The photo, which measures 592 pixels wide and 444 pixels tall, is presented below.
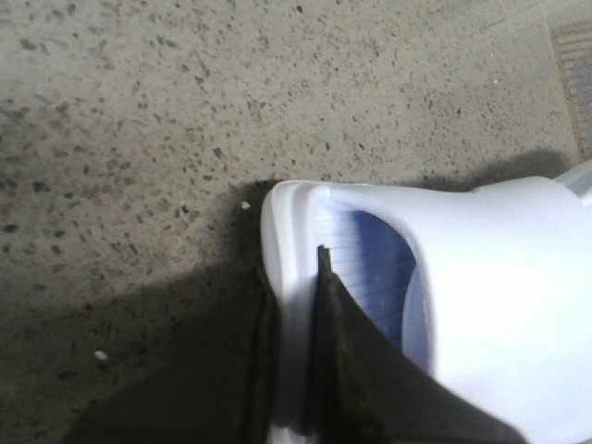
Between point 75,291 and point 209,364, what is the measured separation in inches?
1.88

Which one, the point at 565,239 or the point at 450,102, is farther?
the point at 450,102

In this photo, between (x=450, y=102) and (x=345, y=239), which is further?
(x=450, y=102)

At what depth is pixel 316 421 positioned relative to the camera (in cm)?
10.1

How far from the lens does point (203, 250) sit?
0.416 feet

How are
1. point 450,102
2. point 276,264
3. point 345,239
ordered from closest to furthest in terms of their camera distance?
1. point 276,264
2. point 345,239
3. point 450,102

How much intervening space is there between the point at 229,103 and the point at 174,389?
9.7 centimetres

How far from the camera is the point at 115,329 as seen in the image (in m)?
0.108

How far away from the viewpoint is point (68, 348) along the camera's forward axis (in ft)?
0.331

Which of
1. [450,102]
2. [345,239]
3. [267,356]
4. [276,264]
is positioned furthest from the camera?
[450,102]

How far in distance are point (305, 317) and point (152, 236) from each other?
0.147ft

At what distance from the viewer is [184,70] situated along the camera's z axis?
0.442 feet

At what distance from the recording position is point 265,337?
0.097 meters

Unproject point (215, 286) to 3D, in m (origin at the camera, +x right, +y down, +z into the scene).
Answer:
(-0.023, 0.024, 0.127)

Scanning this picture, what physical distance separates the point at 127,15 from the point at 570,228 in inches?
6.72

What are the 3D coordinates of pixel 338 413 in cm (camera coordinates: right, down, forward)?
(0.7, 3.4, 7.3)

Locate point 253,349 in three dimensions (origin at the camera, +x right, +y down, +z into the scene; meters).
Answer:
(-0.008, 0.027, 0.083)

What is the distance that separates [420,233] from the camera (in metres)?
0.146

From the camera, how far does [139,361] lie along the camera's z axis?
0.110 metres

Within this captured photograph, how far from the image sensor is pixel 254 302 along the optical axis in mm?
102

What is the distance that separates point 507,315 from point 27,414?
138mm

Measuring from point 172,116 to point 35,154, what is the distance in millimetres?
37

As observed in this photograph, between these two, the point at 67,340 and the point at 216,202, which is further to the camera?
the point at 216,202
